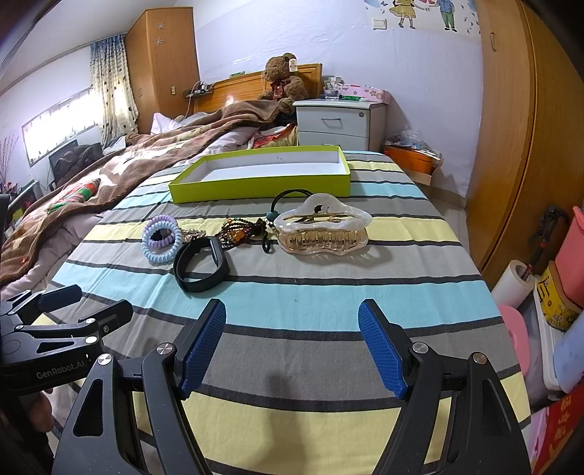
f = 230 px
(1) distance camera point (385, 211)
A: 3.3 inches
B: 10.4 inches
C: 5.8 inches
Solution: B
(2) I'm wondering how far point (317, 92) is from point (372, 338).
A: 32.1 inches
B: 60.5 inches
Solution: B
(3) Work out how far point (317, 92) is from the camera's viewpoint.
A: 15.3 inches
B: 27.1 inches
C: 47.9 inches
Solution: C
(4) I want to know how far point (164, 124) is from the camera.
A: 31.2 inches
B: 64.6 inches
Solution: B
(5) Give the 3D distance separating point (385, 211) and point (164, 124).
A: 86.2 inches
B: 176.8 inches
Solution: A
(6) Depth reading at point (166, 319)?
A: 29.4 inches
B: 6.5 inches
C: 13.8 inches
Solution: B
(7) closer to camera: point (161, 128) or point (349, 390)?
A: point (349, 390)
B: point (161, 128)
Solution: A
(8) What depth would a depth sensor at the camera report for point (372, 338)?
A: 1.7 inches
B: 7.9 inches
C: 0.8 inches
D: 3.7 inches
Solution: D
